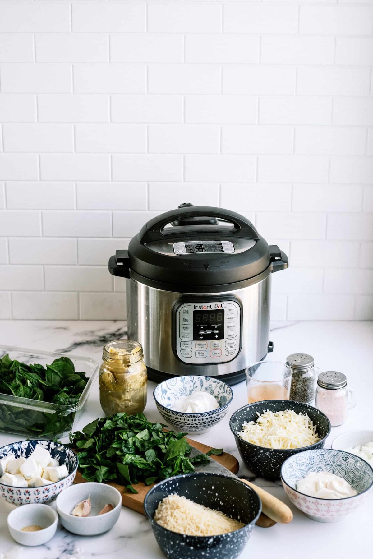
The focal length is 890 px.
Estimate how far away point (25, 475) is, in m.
1.306
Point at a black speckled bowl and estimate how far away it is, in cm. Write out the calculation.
Pixel: (273, 455)
Edge pixels: (238, 450), (324, 414)
Size in the image = √((324 - 238)² + (450 - 414)²) = 93 px
Physical size ≈ 14.5 cm
Distance = focal length × physical size / size in the image = 890 × 14.5 / 93 = 138.8 cm
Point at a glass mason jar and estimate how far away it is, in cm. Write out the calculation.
Pixel: (123, 378)
Edge pixels: (123, 339), (123, 411)
Size in the image = 411 - 339 = 72 px
Physical size ≈ 12.4 cm
Distance = focal length × physical size / size in the image = 890 × 12.4 / 72 = 153.3 cm
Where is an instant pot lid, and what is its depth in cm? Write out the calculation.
Pixel: (196, 251)
Edge pixels: (111, 257), (277, 247)
Size in the image = √((277 - 111)² + (257 - 247)²) = 166 px
Physical size ≈ 30.5 cm
Distance = focal length × physical size / size in the image = 890 × 30.5 / 166 = 163.5 cm
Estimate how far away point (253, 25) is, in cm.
183.9
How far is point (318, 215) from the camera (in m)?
1.954
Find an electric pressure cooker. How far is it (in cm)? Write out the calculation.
Pixel: (199, 292)
Edge pixels: (189, 205), (207, 374)
Size in the image = √((207 - 189)² + (374 - 205)²) = 170 px
Physical size ≈ 31.1 cm
Distance = focal length × physical size / size in the image = 890 × 31.1 / 170 = 162.8 cm
